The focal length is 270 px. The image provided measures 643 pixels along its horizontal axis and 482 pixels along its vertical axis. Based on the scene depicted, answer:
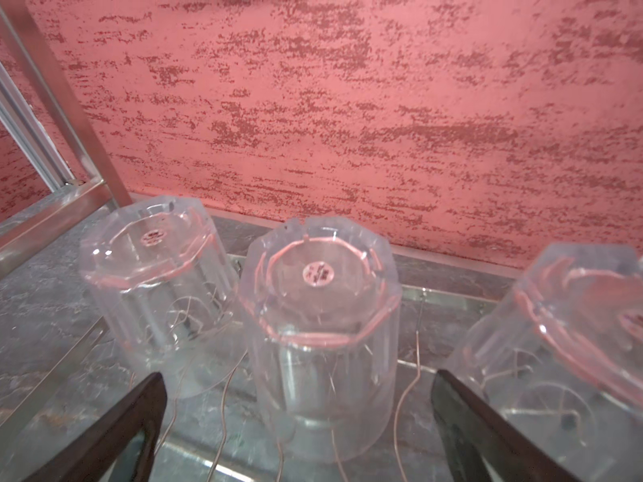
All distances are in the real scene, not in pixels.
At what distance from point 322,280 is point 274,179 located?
261mm

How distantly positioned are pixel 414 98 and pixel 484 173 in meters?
0.09

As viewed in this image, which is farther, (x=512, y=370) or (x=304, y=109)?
(x=304, y=109)

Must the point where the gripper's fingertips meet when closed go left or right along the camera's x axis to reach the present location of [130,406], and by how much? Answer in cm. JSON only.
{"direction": "left", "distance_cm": 4.4}

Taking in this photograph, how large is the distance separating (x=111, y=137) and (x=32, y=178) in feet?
0.75

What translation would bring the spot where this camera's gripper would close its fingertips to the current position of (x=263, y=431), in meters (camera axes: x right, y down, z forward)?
(-0.032, 0.081, 0.101)

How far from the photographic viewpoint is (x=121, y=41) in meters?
0.29

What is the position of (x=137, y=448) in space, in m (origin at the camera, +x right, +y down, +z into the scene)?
(-0.056, 0.058, 0.078)

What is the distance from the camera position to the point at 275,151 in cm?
32.1

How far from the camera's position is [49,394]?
0.683 ft

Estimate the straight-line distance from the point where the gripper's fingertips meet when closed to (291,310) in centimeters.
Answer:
2.5

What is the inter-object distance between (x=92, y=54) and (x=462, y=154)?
0.45m

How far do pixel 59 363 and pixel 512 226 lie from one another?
45.3cm

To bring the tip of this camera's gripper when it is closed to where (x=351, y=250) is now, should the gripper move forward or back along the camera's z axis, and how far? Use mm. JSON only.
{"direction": "forward", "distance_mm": 28}

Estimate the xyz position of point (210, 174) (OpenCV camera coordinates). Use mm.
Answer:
(-163, -92, 379)

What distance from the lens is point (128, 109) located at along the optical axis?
1.145 feet

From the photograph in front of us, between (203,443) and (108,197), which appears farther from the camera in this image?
(203,443)

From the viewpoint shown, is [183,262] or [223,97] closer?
[183,262]

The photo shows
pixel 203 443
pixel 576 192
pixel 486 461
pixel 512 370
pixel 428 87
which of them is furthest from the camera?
pixel 576 192

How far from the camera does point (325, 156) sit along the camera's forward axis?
12.10 inches

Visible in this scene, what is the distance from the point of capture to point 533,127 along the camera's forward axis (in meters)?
0.24

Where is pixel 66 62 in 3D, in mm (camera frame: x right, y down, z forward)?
(-349, -230, 330)

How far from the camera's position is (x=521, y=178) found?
0.864 feet

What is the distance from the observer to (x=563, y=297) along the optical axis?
10.9 cm

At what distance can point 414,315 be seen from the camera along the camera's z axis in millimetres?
263

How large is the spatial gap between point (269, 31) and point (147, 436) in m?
0.29

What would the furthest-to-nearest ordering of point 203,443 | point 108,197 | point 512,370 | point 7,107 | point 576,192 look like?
point 7,107
point 576,192
point 203,443
point 108,197
point 512,370
